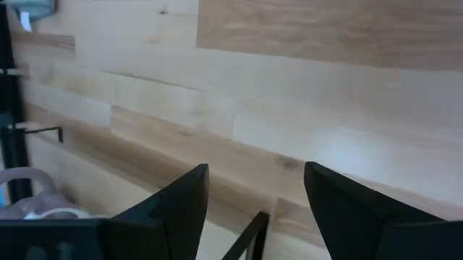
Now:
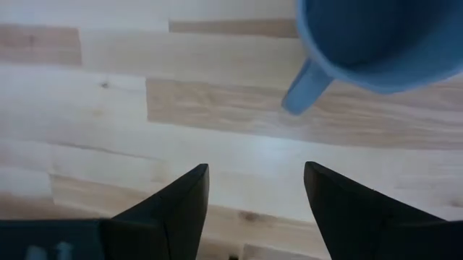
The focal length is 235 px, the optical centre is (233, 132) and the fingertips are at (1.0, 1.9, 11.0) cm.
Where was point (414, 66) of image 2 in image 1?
out of view
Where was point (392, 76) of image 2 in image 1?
out of view
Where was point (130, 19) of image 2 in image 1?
out of view
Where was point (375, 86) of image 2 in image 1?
out of view
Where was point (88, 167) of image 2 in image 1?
[141, 99]
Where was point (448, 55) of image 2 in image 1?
out of view
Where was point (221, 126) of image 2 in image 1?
[268, 49]
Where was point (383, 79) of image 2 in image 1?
out of view
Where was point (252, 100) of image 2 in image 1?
[305, 15]
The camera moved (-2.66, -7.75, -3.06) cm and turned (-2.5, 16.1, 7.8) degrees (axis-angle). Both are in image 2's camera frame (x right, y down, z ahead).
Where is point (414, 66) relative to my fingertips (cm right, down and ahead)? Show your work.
In image 1: out of view, so can't triangulate
Depth by eye ≈ 12.3 cm
Right of the camera = (x - centre x) * depth / focal length = (414 - 233) * 12.3 / 235 = 9.5 cm
Down from the camera = (y - centre y) * depth / focal length = (66 - 132) * 12.3 / 235 = -3.5 cm
Offset = (right, down, depth) - fingertips = (9.5, -3.5, 12.3) - (1.0, 1.9, 11.0) = (8.5, -5.4, 1.3) cm
Between the fingers? no
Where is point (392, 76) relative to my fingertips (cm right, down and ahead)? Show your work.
In image 1: out of view, so can't triangulate
Depth by eye ≈ 12.2 cm
Right of the camera = (x - centre x) * depth / focal length = (392 - 233) * 12.2 / 235 = 8.3 cm
Down from the camera = (y - centre y) * depth / focal length = (76 - 132) * 12.2 / 235 = -2.9 cm
Offset = (right, down, depth) - fingertips = (8.3, -2.9, 12.2) - (1.0, 1.9, 11.0) = (7.3, -4.8, 1.2) cm
Between the fingers? no
